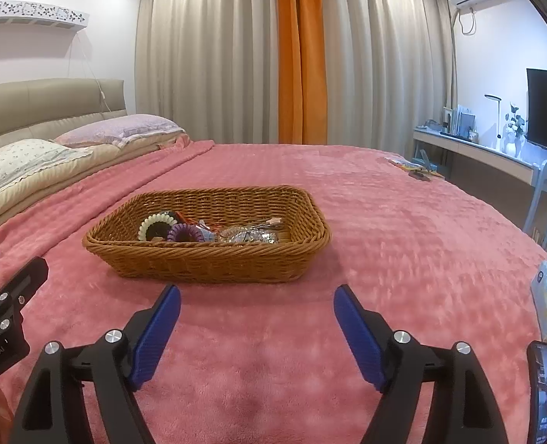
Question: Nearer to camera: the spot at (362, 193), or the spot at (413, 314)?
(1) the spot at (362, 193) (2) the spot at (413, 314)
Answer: (2) the spot at (413, 314)

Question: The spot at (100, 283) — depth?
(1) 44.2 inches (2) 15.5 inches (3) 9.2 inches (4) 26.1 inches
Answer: (3) 9.2 inches

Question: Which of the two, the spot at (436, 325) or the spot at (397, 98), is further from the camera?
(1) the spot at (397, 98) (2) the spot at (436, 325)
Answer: (1) the spot at (397, 98)

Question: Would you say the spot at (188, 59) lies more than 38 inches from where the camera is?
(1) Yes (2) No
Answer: (1) Yes

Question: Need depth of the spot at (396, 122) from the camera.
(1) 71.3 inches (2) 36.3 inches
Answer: (1) 71.3 inches

